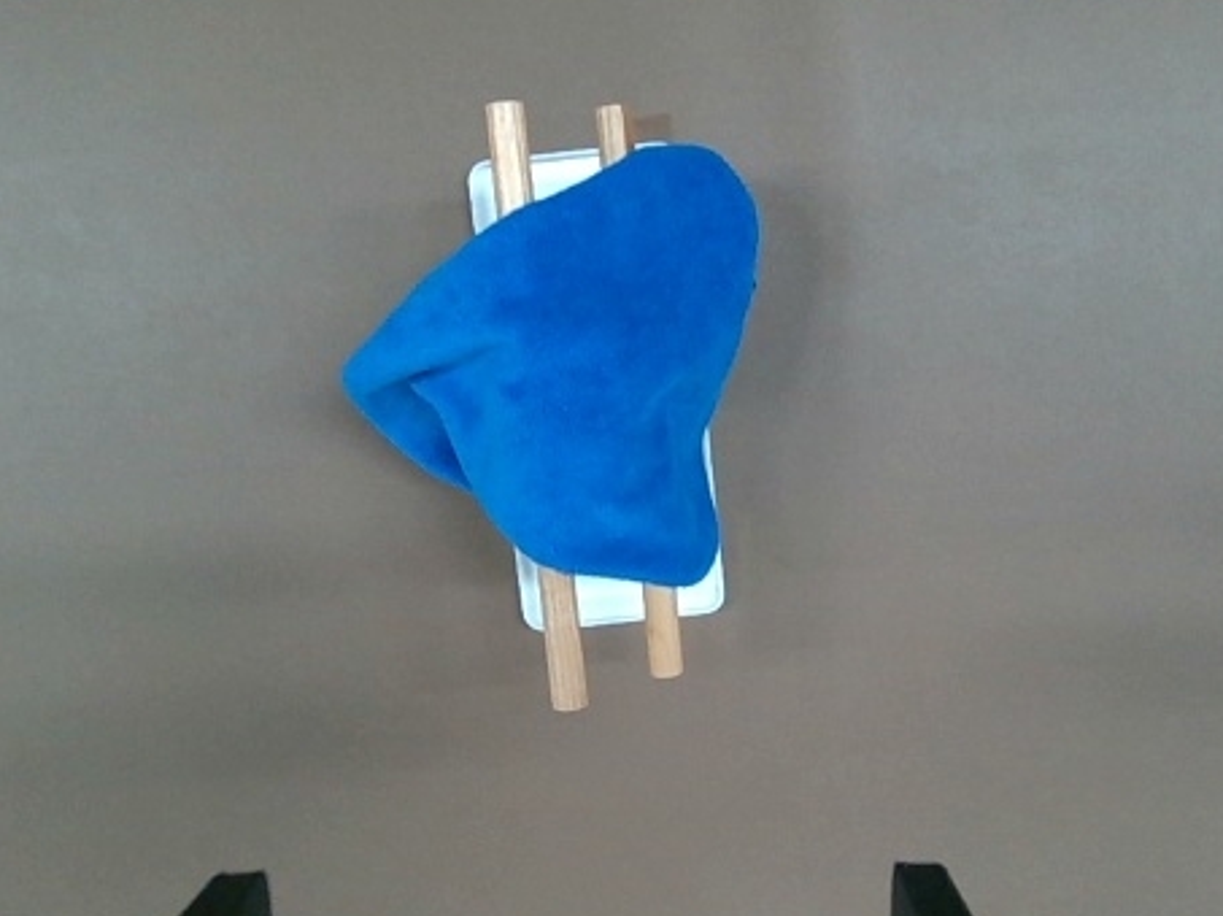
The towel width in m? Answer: 0.149 metres
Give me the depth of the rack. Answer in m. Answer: 0.426 metres
